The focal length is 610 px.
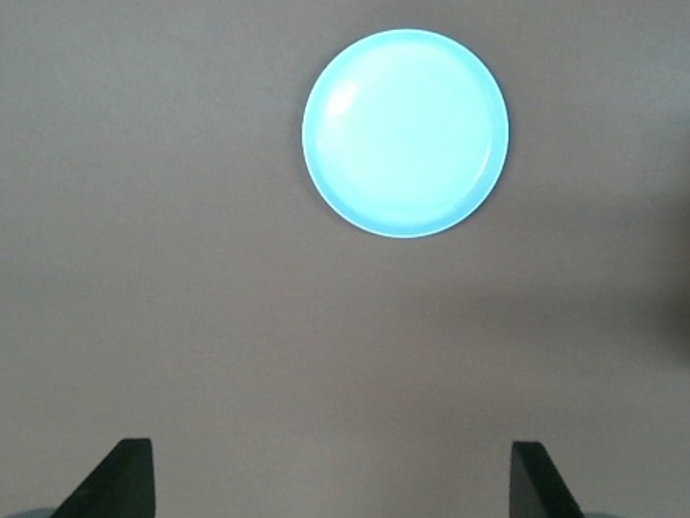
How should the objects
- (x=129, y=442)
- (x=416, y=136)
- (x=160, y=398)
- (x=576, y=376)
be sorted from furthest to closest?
(x=160, y=398)
(x=576, y=376)
(x=416, y=136)
(x=129, y=442)

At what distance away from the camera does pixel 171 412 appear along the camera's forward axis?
2.089 ft

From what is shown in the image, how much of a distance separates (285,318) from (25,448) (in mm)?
321

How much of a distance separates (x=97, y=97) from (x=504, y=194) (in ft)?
1.29

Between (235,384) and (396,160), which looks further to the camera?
(235,384)

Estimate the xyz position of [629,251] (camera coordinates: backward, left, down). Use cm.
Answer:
(-56.2, -27.0, -0.7)

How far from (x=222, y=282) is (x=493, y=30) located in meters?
0.35

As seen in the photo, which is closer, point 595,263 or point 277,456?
point 595,263

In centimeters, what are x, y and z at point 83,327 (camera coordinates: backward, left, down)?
(-62.6, 26.5, 7.0)

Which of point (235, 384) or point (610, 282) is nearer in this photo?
point (610, 282)

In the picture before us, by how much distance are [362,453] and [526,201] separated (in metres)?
0.30

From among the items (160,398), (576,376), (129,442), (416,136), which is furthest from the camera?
(160,398)

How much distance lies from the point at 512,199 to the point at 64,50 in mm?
441

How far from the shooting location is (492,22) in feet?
1.74

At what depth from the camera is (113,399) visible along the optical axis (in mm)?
639

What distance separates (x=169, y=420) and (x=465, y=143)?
40.9 cm

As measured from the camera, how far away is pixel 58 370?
638mm

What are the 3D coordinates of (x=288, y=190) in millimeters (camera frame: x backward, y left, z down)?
(-579, 53, -66)

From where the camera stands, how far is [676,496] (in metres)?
0.61

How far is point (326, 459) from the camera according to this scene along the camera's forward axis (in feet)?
2.08

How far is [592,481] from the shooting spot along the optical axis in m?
0.61

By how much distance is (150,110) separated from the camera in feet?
1.89

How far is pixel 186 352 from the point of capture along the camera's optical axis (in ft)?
2.04
